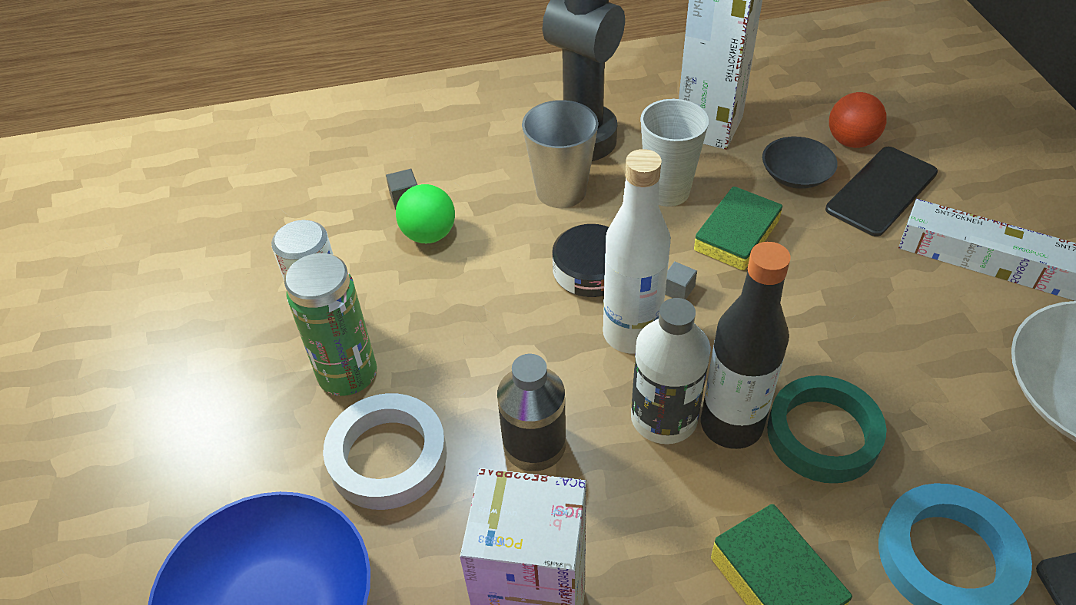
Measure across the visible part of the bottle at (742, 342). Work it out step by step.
Actual size ≈ 5.8 cm
Edges: (715, 336), (784, 353)
Size in the image = sqrt((784 - 715)^2 + (353 - 336)^2) = 71 px
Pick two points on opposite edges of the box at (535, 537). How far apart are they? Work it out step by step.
Actual size ≈ 8.0 cm
Edges: (464, 536), (585, 538)
Size in the image = sqrt((585 - 464)^2 + (538 - 536)^2) = 121 px
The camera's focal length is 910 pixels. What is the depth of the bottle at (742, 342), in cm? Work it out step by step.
Depth = focal length * actual size / size in the image = 910 * 5.8 / 71 = 74.3 cm
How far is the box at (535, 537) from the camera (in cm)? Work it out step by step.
Depth = focal length * actual size / size in the image = 910 * 8.0 / 121 = 60.2 cm
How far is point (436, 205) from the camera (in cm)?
99.9
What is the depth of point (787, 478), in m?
0.830
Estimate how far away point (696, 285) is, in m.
0.988
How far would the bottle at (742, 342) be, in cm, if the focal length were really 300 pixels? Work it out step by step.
Depth = focal length * actual size / size in the image = 300 * 5.8 / 71 = 24.5 cm
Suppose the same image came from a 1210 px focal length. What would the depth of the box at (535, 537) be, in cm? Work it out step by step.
Depth = focal length * actual size / size in the image = 1210 * 8.0 / 121 = 80.0 cm
